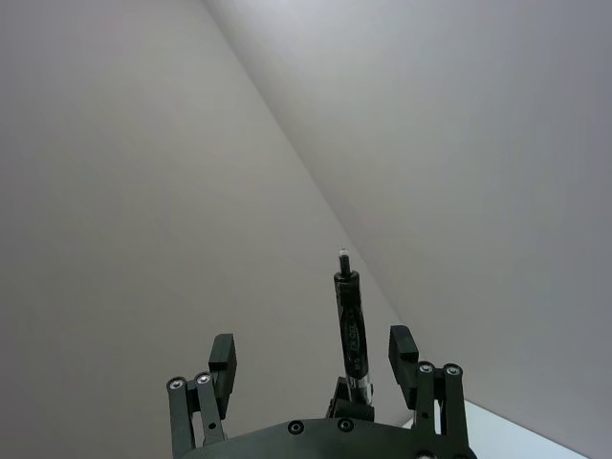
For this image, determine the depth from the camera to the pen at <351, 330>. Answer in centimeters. 17.0
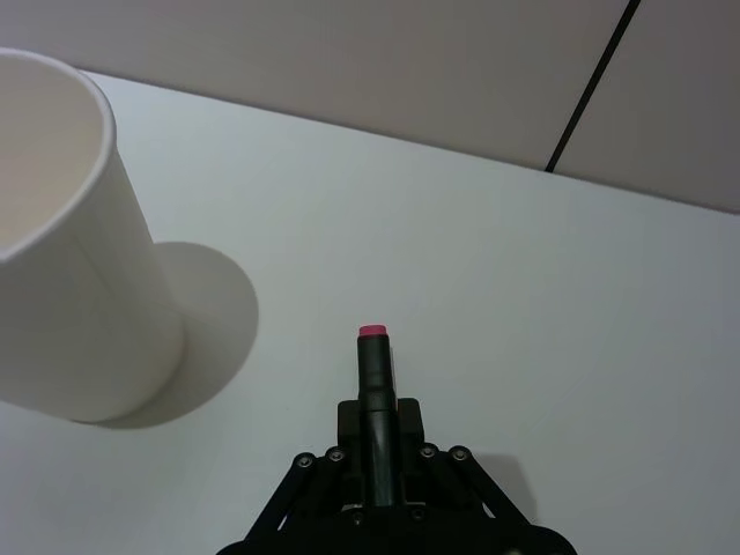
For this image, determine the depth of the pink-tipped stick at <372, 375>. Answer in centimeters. 17.5
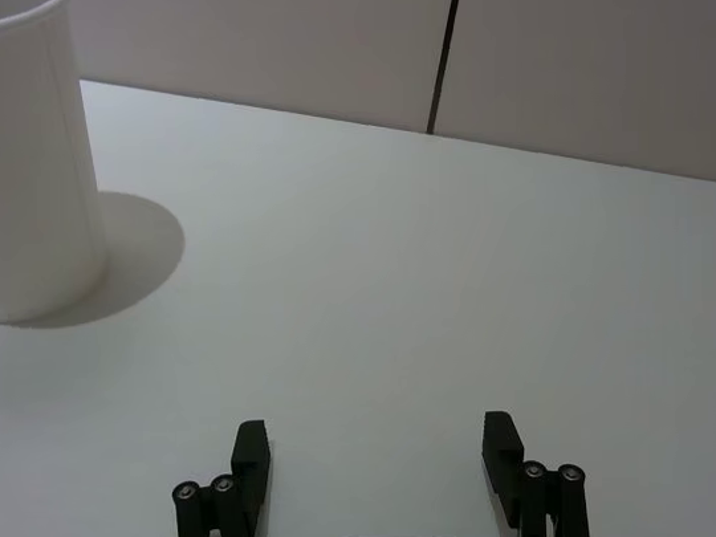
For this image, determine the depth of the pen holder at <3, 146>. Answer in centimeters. 17.8
